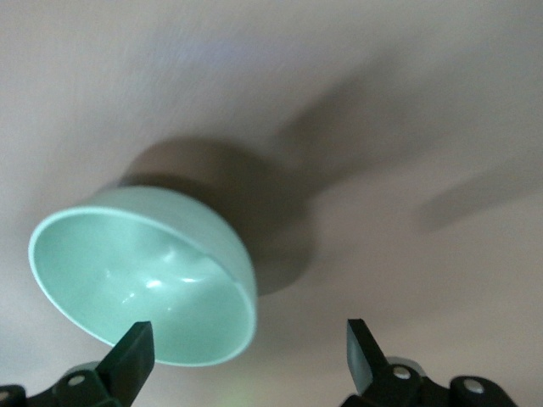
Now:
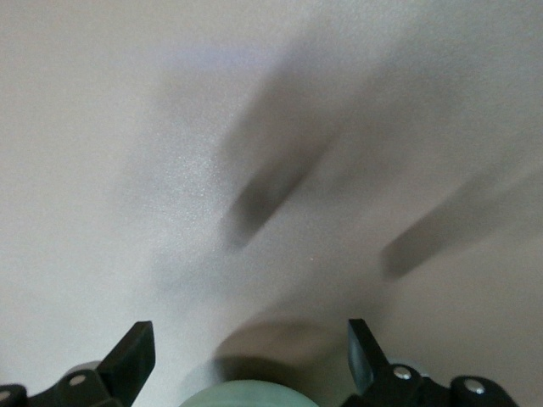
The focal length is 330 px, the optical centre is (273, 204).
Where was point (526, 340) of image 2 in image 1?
[454, 204]
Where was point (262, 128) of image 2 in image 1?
out of view
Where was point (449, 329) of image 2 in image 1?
[391, 182]
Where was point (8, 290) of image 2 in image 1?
out of view
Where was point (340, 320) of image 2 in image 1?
[289, 154]
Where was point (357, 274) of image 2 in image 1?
[322, 96]
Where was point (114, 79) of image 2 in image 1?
out of view
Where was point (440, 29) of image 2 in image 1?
out of view
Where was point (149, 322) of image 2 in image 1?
on the gripper
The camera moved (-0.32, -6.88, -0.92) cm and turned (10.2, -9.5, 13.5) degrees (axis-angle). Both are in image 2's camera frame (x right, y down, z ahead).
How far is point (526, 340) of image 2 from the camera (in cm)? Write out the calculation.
Same point in image 1: (454, 204)
Lens distortion: small
Corrected for the turn = (454, 204) rotated by (-10.2, 9.5, -13.5) degrees = (535, 212)
Disparity in y = 212 - 340 = -128 px
Pixels from centre = 212 - 204 = 8 px
Depth = (focal length × move down - pixels from centre × move ahead) / disparity = (330 × (-6.88) - 8 × (-0.92)) / (-128) = (-2270.4 - (-7.36)) / (-128) = -2263.04 / (-128) = 17.7 cm
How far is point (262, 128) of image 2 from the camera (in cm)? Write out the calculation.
Same point in image 1: out of view, so can't triangulate
Depth ≈ 14.6 cm
